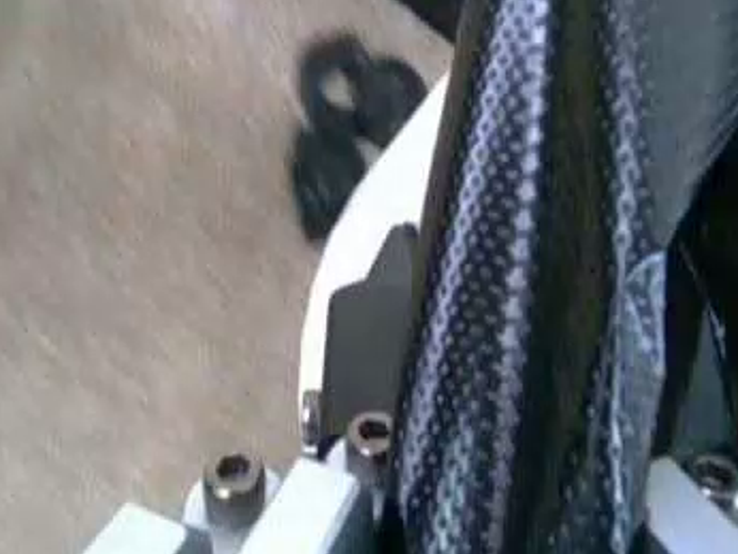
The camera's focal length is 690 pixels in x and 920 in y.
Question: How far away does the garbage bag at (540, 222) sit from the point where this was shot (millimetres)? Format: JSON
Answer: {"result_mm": 76}

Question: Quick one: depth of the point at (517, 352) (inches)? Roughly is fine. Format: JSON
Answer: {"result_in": 3}

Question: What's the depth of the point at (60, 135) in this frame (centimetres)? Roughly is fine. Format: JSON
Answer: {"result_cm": 39}

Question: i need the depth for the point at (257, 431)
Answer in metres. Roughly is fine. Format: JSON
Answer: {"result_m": 0.42}

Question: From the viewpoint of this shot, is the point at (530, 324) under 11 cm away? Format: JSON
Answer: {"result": true}

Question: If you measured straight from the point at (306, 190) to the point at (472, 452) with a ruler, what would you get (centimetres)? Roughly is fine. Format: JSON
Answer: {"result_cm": 39}

